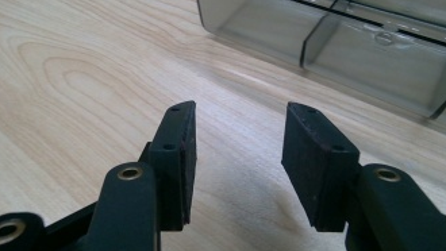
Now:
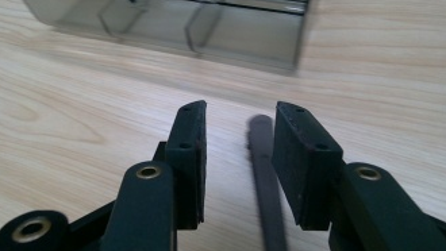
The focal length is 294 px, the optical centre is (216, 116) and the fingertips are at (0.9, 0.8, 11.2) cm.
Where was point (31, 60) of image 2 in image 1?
[186, 74]
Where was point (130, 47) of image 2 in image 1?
[318, 85]
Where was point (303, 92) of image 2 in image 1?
out of view
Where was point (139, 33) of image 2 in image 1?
[330, 67]
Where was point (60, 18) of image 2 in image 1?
[220, 24]
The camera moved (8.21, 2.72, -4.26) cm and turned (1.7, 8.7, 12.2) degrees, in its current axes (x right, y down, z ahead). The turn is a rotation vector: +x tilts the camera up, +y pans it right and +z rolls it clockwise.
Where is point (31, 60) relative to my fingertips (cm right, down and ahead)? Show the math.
Match in image 1: (186, 74)
Lens distortion: small
Without the rotation = (186, 74) rotated by (-1.7, -8.7, -12.2) degrees = (133, 94)
Disparity in x = 133 − 31 = 102 px
Pixels from centre = 133 − 216 = -83 px
Depth = (focal length × move right − pixels from centre × move ahead) ÷ disparity = (294 × 8.21 − (-83) × (-4.26)) ÷ 102 = (2413.74 − 353.58) ÷ 102 = 2060.16 ÷ 102 = 20.2 cm
Right of the camera = (x − centre x) × depth ÷ focal length = (31 − 216) × 20.2 ÷ 294 = -12.7 cm
Down from the camera = (y − centre y) × depth ÷ focal length = (60 − 116) × 20.2 ÷ 294 = -3.8 cm
From the fingertips = (right, down, depth) − fingertips = (-12.7, -3.8, 20.2) − (0.9, 0.8, 11.2) = (-13.6, -4.6, 9.0) cm
Would the fingertips close on that exact spot? no
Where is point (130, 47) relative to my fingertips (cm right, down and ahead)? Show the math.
Match in image 1: (318, 85)
Lens distortion: small
Without the rotation = (318, 85) rotated by (-1.7, -8.7, -12.2) degrees = (263, 79)
Disparity in x = 263 − 130 = 133 px
Pixels from centre = 263 − 216 = 47 px
Depth = (focal length × move right − pixels from centre × move ahead) ÷ disparity = (294 × 8.21 − 47 × (-4.26)) ÷ 133 = (2413.74 − (-200.22)) ÷ 133 = 2613.96 ÷ 133 = 19.7 cm
Right of the camera = (x − centre x) × depth ÷ focal length = (130 − 216) × 19.7 ÷ 294 = -5.8 cm
Down from the camera = (y − centre y) × depth ÷ focal length = (47 − 116) × 19.7 ÷ 294 = -4.6 cm
From the fingertips = (right, down, depth) − fingertips = (-5.8, -4.6, 19.7) − (0.9, 0.8, 11.2) = (-6.7, -5.4, 8.5) cm
Would the fingertips close on that exact spot? no
